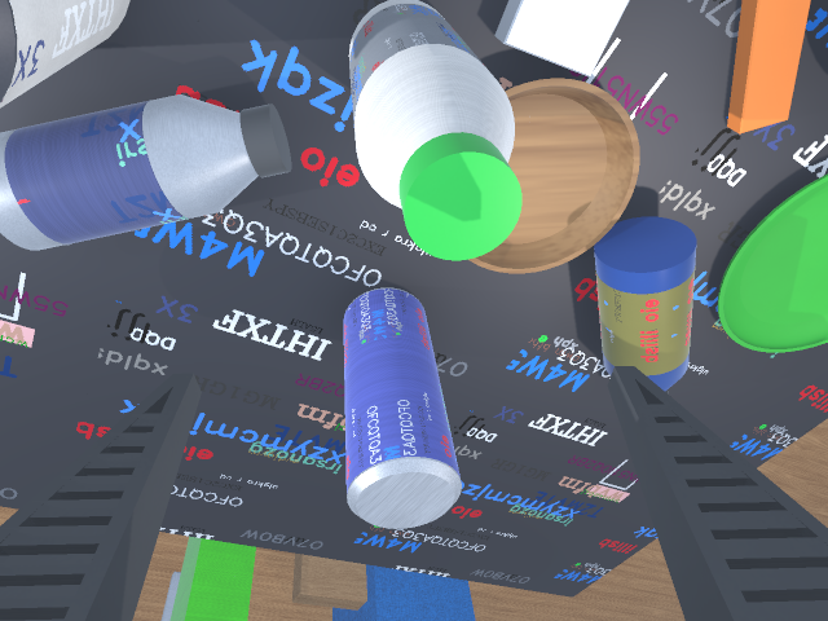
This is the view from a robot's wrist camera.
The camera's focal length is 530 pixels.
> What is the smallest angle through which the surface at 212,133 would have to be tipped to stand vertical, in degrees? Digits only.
41
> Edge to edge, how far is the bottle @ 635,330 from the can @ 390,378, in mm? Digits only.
105
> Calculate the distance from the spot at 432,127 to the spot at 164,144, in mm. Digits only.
131
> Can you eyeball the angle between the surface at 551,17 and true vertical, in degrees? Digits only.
90
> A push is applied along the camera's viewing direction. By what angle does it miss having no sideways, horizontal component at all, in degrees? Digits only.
39
